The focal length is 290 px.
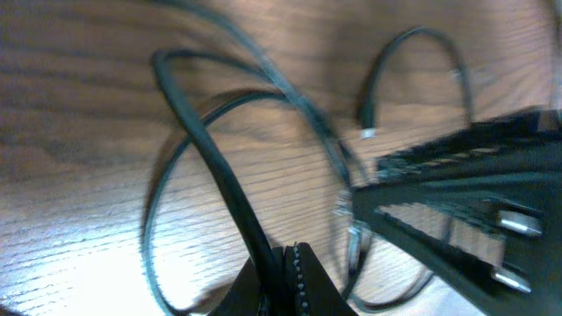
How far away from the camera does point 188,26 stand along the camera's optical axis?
5.60 inches

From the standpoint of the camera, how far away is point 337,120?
200 millimetres

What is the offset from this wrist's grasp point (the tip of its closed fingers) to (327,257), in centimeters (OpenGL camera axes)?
(3.3, -3.8, -11.0)

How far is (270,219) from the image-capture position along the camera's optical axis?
6.97 inches

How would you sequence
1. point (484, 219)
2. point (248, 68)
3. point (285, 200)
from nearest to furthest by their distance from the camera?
point (484, 219) → point (248, 68) → point (285, 200)

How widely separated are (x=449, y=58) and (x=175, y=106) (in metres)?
0.257

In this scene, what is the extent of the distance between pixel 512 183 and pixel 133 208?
149 mm

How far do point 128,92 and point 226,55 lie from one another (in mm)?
53

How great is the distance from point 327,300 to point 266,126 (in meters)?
0.122

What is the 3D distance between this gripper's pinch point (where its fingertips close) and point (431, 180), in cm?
6.2

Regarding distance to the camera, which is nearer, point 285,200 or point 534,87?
point 285,200

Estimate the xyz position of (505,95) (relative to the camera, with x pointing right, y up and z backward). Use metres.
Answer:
(0.268, 0.076, -0.340)

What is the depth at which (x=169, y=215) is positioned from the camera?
14.4 centimetres

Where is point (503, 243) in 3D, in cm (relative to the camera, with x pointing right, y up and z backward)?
(7.4, -2.9, -9.5)

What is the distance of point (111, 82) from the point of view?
12.6 cm

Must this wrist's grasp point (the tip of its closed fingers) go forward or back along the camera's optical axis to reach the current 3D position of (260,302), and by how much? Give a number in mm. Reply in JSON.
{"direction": "back", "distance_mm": 33}

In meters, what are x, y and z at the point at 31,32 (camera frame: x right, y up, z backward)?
(-0.099, 0.049, -0.111)

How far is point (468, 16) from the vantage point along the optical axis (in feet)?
0.929

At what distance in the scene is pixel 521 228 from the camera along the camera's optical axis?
89 millimetres

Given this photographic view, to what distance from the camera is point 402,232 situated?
12.1 centimetres

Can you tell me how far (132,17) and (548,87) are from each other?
1.779 ft

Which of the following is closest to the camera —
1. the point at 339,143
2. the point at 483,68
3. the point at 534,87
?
the point at 339,143

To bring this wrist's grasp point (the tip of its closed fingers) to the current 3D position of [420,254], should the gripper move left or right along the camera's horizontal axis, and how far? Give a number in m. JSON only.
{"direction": "right", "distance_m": 0.057}

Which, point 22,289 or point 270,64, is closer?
point 22,289

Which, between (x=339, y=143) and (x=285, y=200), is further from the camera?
(x=339, y=143)

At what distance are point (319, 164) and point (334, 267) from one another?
79 millimetres

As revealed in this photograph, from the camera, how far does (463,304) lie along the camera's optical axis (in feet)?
1.058
